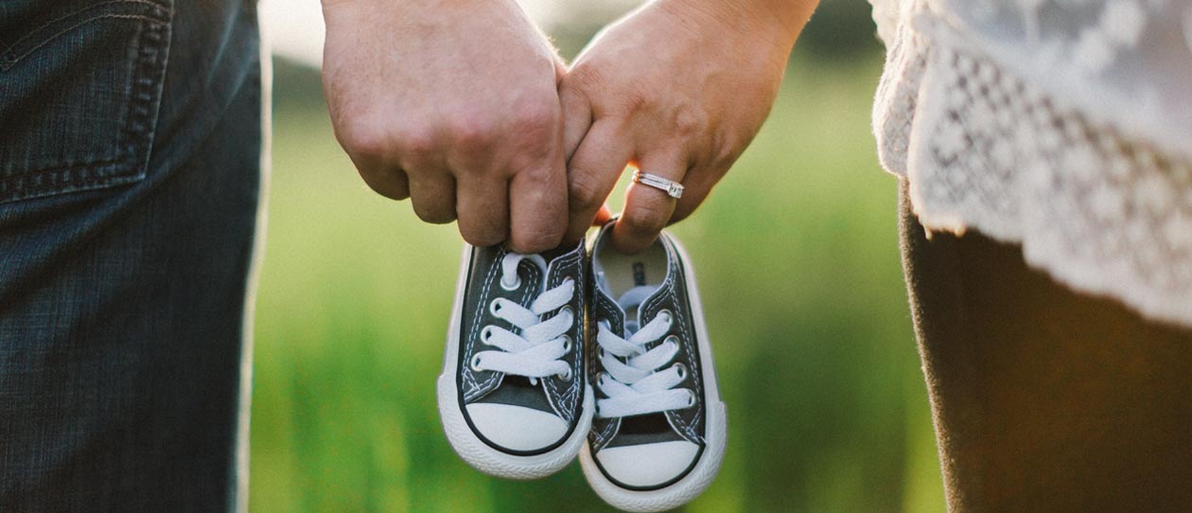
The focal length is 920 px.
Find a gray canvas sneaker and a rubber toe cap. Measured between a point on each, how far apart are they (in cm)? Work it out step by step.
Gray canvas sneaker: at (517, 362), depth ≈ 40.2 cm
Rubber toe cap: at (517, 426), depth ≈ 38.5 cm
Difference across the image ≈ 2.5 cm
Depth difference = 40.2 − 38.5 = 1.7 cm
Straight-line distance = √(difference across the image² + depth difference²) = √(2.5² + 1.7²) = 3.0 cm
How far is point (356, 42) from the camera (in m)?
0.370
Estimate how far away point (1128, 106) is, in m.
0.200
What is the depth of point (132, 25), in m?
0.379
